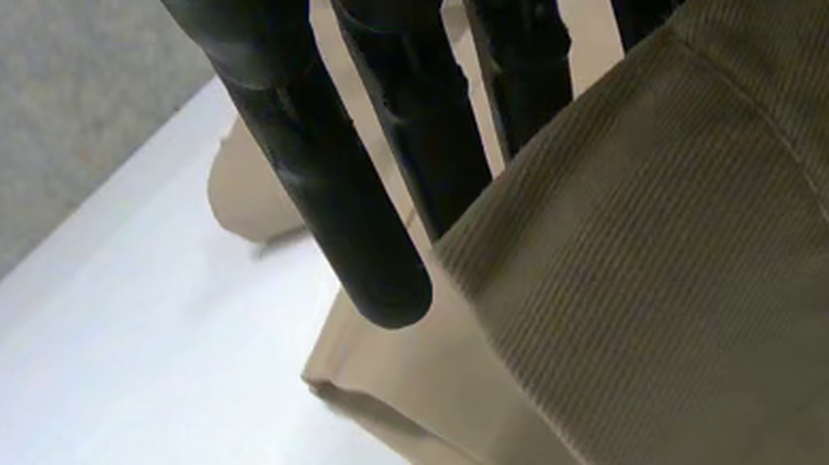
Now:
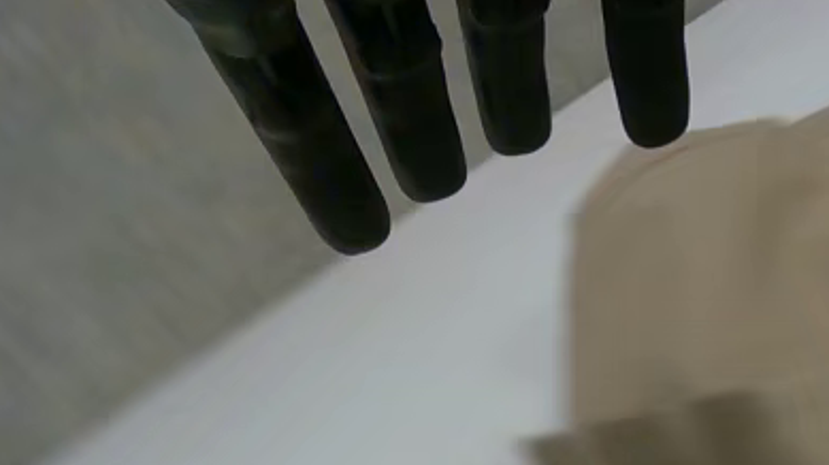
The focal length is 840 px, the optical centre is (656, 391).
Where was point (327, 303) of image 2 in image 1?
[144, 171]
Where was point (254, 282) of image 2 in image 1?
[70, 165]
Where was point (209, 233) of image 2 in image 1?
[5, 117]
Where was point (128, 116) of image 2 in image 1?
out of view
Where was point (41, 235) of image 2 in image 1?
out of view
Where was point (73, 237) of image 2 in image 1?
out of view
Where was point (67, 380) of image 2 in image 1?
out of view
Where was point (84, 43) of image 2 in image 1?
out of view
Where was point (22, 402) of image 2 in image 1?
out of view
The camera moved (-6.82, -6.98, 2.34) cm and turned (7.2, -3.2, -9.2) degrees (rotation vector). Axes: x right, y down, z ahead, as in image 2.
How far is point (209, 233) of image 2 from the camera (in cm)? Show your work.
In image 1: (5, 117)
Lens distortion: too large to triangulate
Estimated depth ≈ 61.5 cm
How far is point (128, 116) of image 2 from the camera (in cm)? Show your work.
In image 1: out of view, so can't triangulate
Estimated depth ≈ 56.5 cm
